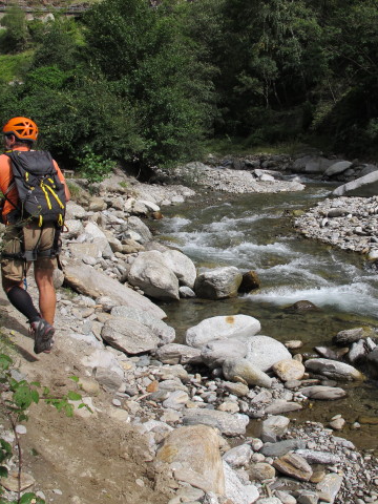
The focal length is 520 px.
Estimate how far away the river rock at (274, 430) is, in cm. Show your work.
Opposite edges: (261, 428), (288, 428)
True size: about 23.7 cm
Apparent size = 288 - 261 = 27 px
Distance from the camera = focal length * true size / apparent size = 520 * 23.7 / 27 = 456.4 cm
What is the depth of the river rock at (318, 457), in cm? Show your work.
Opposite edges: (295, 453), (341, 460)
True size: about 37.5 cm
Apparent size = sqrt((341 - 295)^2 + (460 - 453)^2) = 47 px
Distance from the camera = focal length * true size / apparent size = 520 * 37.5 / 47 = 414.9 cm
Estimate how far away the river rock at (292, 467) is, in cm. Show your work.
Opposite edges: (274, 460), (313, 474)
True size: about 31.7 cm
Apparent size = sqrt((313 - 274)^2 + (474 - 460)^2) = 41 px
Distance from the camera = focal length * true size / apparent size = 520 * 31.7 / 41 = 402.0 cm
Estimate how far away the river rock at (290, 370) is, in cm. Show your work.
Opposite edges: (272, 369), (305, 369)
True size: about 36.0 cm
Apparent size = 305 - 272 = 33 px
Distance from the camera = focal length * true size / apparent size = 520 * 36.0 / 33 = 567.3 cm
